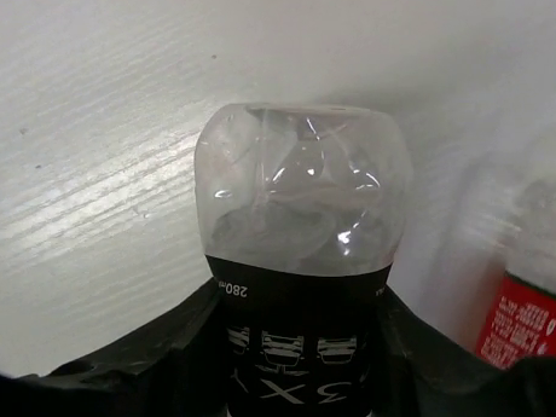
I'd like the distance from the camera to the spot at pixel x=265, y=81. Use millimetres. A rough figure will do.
190
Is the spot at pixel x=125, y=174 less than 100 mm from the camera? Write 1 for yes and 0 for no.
0
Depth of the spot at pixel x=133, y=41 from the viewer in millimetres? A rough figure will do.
189
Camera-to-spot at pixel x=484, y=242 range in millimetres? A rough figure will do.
198
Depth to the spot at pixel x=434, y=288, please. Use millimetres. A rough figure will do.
200
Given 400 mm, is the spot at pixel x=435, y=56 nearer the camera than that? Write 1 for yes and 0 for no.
1
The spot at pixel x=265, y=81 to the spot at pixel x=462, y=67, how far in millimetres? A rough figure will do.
80
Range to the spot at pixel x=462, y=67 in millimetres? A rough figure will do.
190
